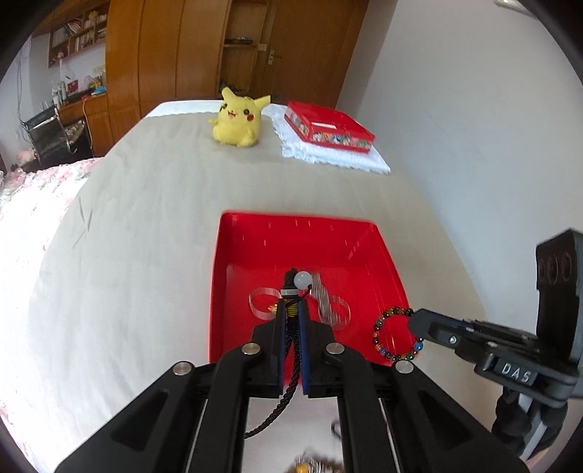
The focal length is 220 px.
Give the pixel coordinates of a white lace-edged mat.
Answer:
[335,156]

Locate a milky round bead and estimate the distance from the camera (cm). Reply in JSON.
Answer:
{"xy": [304, 278], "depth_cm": 12.6}

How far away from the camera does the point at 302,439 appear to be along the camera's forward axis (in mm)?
197

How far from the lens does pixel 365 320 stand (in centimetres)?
31.9

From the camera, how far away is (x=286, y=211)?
43.0 cm

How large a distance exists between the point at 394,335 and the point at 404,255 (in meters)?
0.20

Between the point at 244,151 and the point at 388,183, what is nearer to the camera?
the point at 244,151

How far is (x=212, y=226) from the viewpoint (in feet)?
1.21

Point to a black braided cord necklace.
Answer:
(296, 371)

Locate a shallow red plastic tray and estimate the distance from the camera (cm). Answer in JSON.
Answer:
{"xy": [255, 236], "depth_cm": 35.7}

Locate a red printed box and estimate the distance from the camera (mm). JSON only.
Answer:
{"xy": [327, 128], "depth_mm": 569}

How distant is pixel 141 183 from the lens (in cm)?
39.9

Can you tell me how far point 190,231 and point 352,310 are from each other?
0.29 metres

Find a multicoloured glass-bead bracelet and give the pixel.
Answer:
(395, 337)

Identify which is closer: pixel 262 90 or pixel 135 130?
pixel 135 130

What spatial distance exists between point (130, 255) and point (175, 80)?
1879 millimetres

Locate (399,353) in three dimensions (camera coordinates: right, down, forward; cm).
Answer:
(15.0, 14.7, 25.9)

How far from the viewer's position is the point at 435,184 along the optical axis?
1055 millimetres

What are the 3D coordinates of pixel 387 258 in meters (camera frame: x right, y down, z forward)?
(0.148, 0.018, 0.323)

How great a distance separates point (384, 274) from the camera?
332 mm

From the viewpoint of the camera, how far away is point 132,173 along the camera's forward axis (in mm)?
411

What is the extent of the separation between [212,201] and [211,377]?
38.2 cm

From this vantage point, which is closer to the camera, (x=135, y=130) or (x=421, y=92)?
(x=135, y=130)
